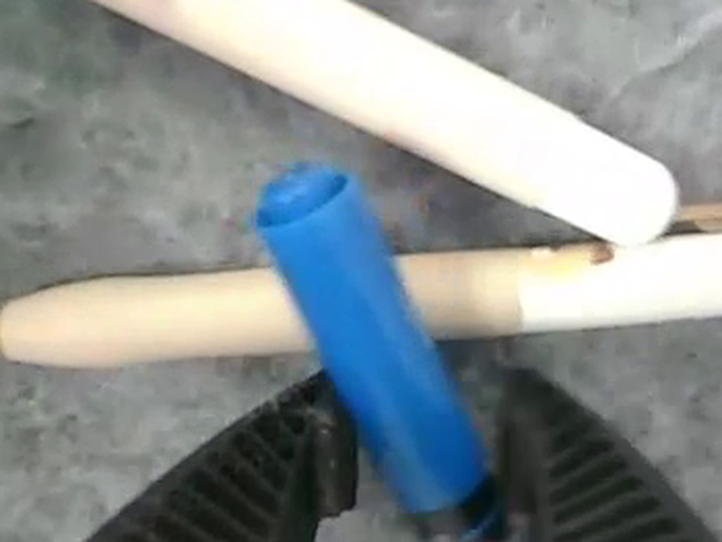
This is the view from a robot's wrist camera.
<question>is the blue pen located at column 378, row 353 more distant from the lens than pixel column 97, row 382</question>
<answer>no</answer>
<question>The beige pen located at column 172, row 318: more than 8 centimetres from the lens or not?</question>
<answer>yes</answer>
